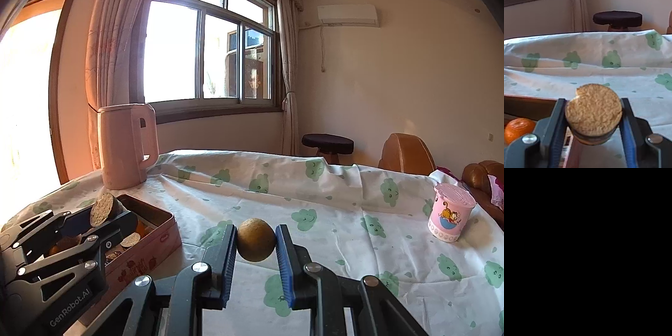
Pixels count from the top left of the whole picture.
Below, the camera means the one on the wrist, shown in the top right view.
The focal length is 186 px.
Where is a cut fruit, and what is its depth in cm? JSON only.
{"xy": [594, 115], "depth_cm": 9.8}
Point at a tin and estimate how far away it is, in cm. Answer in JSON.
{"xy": [513, 100], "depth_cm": 24.3}
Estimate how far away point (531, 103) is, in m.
0.24
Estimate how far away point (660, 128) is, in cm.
23.3
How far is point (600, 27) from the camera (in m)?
2.44
